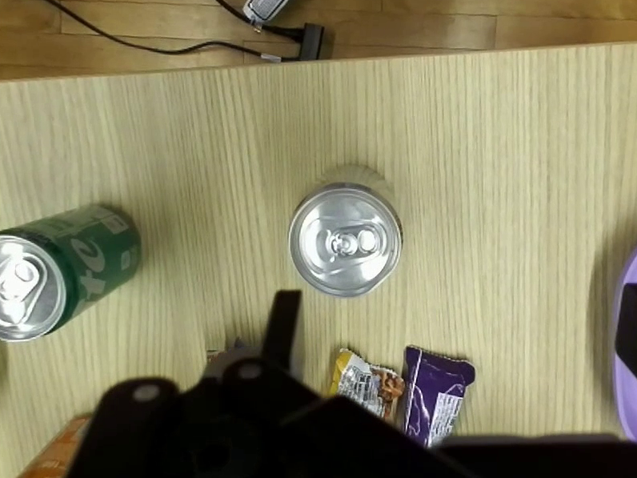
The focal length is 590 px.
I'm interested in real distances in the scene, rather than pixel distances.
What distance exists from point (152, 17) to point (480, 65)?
0.90m

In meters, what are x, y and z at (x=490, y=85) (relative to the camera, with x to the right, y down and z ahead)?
(0.106, -0.094, 0.356)

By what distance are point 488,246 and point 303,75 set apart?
0.525 ft

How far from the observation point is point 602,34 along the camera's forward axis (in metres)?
1.05

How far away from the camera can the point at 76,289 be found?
11.93 inches

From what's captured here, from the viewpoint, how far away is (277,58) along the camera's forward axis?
109.2 centimetres

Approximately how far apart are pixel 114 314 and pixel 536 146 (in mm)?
298

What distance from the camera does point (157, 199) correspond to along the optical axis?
1.265 feet

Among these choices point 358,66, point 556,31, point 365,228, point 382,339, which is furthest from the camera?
point 556,31

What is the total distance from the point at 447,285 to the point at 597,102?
0.480ft

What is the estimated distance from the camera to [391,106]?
0.36 m

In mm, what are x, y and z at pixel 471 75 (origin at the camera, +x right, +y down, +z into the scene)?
(94, -100, 356)

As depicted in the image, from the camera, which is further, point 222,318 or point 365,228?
point 222,318

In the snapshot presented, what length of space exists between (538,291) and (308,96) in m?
0.20

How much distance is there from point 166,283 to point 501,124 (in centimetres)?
24.0

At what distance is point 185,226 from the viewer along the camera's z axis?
38.8 centimetres

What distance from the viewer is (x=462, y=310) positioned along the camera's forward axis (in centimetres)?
38.9

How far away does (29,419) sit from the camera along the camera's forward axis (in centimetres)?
42.5

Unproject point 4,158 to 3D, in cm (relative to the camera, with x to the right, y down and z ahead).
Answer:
(-19.9, -5.1, 38.5)

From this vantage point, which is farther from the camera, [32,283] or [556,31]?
[556,31]

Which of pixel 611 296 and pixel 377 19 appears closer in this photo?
pixel 611 296

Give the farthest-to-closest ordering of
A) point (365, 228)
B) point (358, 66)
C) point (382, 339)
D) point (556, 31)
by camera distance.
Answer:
point (556, 31), point (382, 339), point (358, 66), point (365, 228)

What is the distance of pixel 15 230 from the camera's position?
0.30 meters
